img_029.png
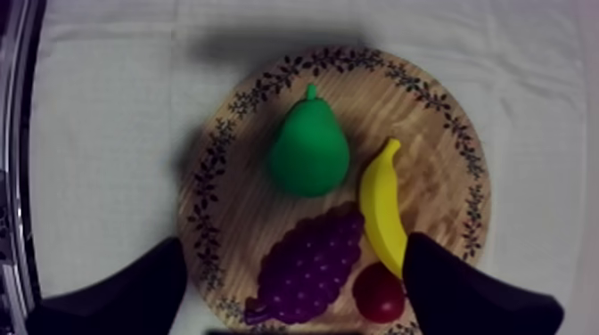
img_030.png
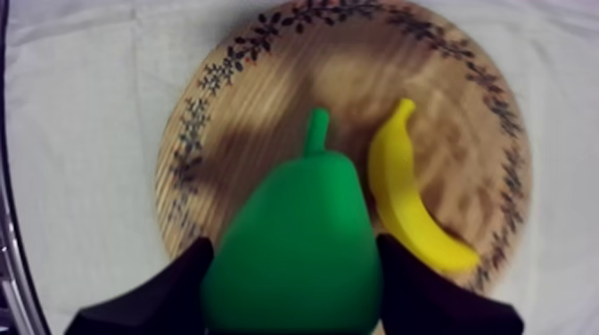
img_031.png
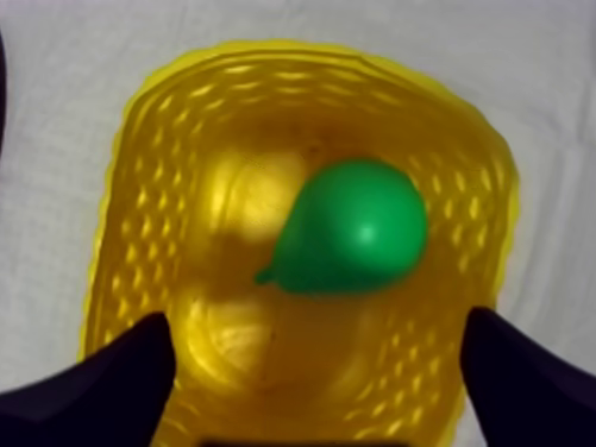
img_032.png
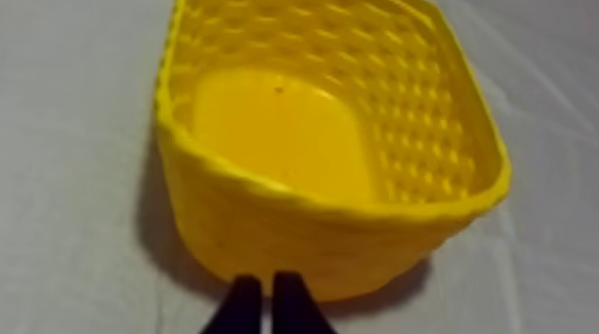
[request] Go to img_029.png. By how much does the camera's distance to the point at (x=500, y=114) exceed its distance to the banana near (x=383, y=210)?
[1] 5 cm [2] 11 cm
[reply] 1
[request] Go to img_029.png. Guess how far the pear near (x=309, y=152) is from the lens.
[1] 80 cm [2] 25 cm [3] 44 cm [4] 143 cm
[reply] 2
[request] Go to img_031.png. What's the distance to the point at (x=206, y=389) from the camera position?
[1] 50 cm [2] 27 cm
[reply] 2
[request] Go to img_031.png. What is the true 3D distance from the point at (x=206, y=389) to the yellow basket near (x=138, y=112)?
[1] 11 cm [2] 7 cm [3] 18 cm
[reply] 3
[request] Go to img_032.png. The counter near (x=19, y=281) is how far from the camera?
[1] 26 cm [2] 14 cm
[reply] 1
